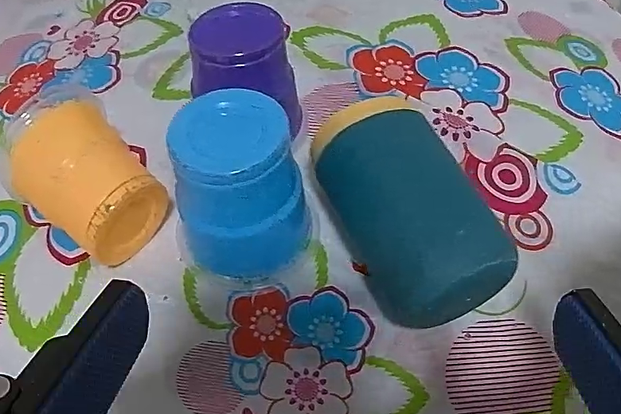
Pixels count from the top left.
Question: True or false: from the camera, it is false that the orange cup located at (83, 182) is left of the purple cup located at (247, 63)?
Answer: false

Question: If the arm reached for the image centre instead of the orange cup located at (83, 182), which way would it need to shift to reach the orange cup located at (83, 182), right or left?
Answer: left

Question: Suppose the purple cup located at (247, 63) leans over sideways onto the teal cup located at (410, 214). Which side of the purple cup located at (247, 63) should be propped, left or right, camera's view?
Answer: right

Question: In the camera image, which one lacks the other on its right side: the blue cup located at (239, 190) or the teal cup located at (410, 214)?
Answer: the teal cup

